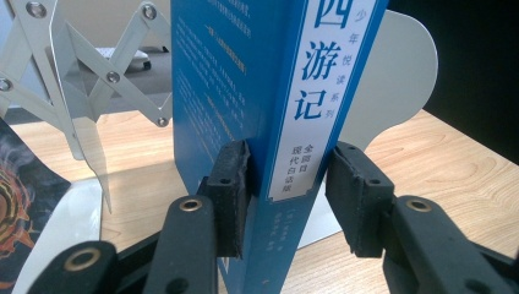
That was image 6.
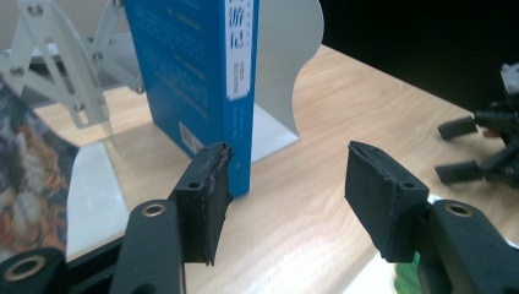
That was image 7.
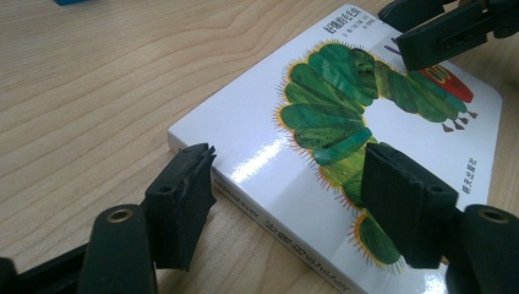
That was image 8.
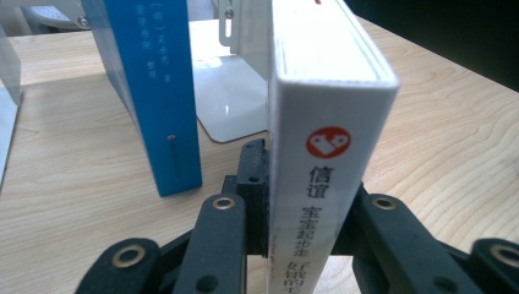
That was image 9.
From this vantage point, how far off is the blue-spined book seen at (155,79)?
11.4 cm.
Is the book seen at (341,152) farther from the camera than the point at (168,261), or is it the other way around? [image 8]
The book seen at (341,152).
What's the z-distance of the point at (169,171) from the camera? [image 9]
15.4 cm.
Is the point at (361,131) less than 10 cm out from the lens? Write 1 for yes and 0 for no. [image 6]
0
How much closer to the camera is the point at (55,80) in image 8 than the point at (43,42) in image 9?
16.9 cm.
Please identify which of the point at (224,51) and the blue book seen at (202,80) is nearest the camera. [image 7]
The point at (224,51).
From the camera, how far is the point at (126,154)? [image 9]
18.9 cm.
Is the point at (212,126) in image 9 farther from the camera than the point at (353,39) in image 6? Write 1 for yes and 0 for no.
1
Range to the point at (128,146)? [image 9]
19.6 cm.
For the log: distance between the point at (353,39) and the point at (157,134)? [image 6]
29.3 cm.
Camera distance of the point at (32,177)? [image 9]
16.8 cm.
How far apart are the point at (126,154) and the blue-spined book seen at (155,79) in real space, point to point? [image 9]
9.7 cm.
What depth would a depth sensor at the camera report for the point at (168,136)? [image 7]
33.8 cm.
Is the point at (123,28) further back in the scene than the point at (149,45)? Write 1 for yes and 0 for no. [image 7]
1
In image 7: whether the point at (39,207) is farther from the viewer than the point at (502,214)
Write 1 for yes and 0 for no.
0
